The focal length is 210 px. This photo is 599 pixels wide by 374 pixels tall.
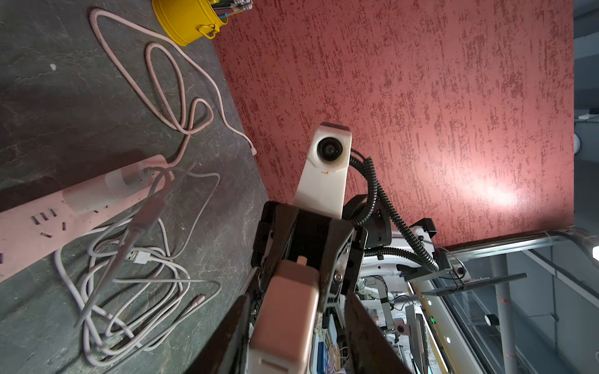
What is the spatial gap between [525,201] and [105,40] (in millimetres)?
1132

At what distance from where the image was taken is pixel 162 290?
303mm

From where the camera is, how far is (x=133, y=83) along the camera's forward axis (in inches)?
13.07

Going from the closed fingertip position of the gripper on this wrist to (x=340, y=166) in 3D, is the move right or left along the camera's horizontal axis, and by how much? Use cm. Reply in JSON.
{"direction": "right", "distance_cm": 3.7}

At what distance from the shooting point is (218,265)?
425 millimetres

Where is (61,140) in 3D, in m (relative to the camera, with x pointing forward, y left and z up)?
(0.234, 0.263, 0.047)

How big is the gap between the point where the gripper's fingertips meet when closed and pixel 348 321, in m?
0.02

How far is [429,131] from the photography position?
0.68m

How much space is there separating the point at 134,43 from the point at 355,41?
0.57 m

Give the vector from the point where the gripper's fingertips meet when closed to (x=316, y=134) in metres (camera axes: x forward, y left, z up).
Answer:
(0.081, -0.016, 0.091)

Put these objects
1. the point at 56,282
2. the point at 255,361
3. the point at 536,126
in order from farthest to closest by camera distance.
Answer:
the point at 536,126 > the point at 56,282 > the point at 255,361

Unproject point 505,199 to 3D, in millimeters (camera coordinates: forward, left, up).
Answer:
(699, -695, -43)

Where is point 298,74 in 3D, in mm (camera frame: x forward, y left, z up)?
(692, -5, 342)

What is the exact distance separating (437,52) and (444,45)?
0.073ft

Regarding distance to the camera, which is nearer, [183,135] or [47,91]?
[47,91]

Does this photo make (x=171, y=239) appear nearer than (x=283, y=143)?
Yes

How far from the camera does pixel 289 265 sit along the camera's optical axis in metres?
0.11

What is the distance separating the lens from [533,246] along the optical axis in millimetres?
700

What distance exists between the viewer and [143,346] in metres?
0.26

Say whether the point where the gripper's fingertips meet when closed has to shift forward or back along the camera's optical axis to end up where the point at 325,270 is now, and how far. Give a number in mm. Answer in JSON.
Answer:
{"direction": "forward", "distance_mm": 30}

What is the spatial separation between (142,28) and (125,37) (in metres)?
0.04

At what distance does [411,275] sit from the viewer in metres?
0.41

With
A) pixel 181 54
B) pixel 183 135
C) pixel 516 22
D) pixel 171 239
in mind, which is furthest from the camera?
pixel 516 22

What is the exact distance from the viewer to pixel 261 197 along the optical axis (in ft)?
2.28

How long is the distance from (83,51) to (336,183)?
37.0 cm

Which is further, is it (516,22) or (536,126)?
(536,126)

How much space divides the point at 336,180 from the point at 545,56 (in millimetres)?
826
